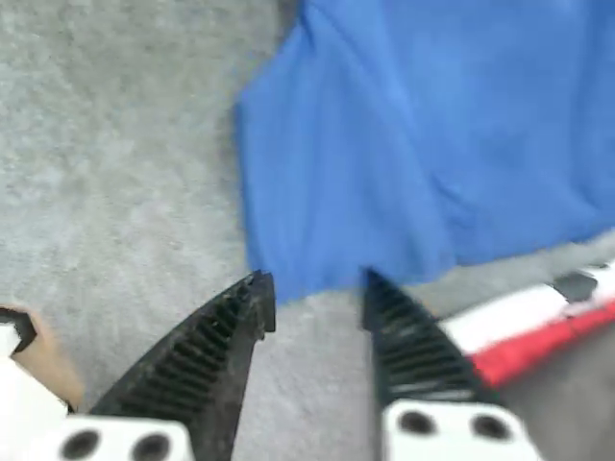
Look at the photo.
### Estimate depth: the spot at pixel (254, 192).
It's roughly 19.5 centimetres from the lens.

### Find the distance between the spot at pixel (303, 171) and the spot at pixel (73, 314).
Straight line: 12.7 centimetres.

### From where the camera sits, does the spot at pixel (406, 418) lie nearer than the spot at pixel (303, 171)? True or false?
true

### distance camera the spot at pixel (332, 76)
18.5 centimetres from the camera.

